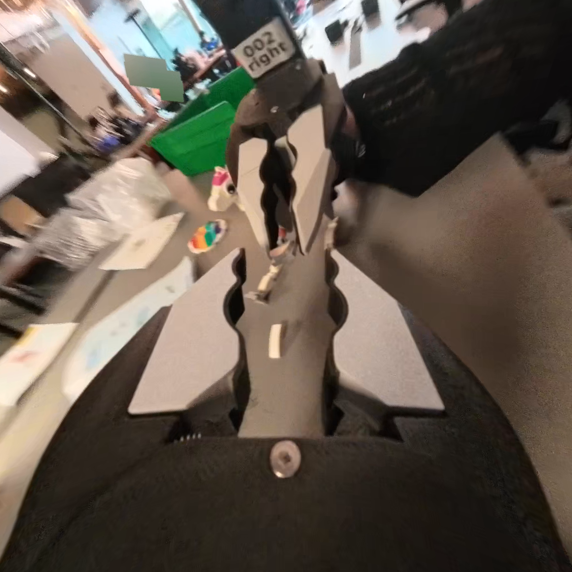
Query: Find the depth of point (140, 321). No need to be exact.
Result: about 12 inches
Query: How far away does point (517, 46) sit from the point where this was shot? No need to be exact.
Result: about 8 inches
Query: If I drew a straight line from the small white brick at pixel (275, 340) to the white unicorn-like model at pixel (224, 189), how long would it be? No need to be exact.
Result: about 7 inches
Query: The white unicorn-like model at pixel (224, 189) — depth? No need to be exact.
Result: about 11 inches
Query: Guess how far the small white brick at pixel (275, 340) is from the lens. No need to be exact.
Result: about 8 inches
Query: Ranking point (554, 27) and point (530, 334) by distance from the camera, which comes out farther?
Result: point (554, 27)
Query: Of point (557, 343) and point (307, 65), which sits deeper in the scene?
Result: point (307, 65)
